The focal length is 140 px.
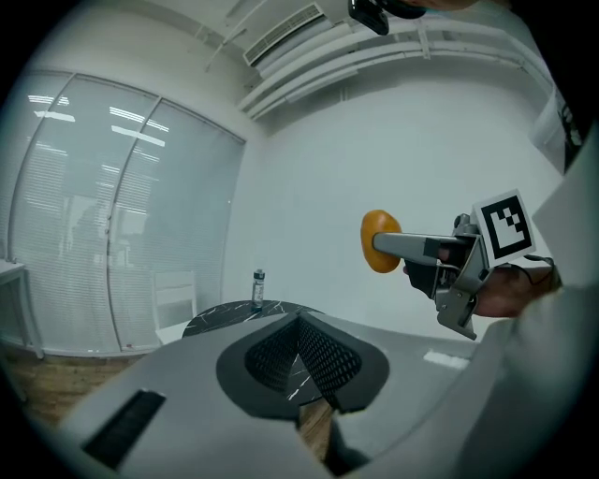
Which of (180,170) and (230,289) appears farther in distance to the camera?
(230,289)

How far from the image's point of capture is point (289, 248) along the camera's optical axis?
4.067 ft

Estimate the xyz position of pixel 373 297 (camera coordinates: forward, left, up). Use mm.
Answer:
(782, -462, -359)

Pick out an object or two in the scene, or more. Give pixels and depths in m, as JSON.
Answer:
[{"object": "food", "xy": [378, 223], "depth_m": 0.197}]

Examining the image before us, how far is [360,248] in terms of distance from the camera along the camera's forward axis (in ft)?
2.890

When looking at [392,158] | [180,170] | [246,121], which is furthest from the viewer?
[246,121]

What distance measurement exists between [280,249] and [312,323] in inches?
48.46

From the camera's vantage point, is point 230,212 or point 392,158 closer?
point 392,158

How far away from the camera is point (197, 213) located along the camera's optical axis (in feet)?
3.944

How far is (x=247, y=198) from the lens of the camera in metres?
1.607

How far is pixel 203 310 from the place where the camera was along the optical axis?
4.107 ft

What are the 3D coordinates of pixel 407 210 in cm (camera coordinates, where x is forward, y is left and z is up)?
(72.7, -65.7, 18.5)

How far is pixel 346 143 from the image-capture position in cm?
102.7

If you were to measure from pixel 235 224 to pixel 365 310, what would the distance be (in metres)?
1.489

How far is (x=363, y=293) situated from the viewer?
82.5 centimetres

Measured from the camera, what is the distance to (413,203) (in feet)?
2.321

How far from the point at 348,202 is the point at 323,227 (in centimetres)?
26.6

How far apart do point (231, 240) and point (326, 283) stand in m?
1.116
